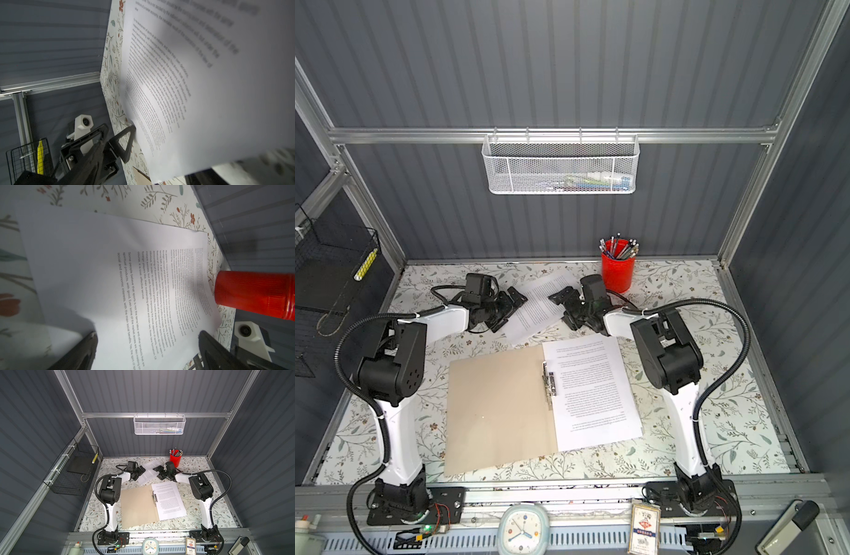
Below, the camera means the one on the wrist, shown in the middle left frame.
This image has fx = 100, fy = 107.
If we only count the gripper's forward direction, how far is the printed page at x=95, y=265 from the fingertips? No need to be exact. 1 in
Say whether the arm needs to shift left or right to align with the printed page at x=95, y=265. left
